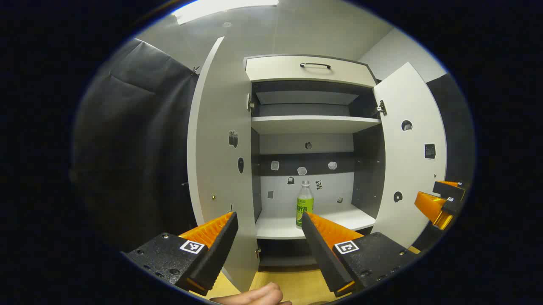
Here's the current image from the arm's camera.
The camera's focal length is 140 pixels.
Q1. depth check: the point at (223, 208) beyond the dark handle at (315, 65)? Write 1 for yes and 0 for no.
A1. 0

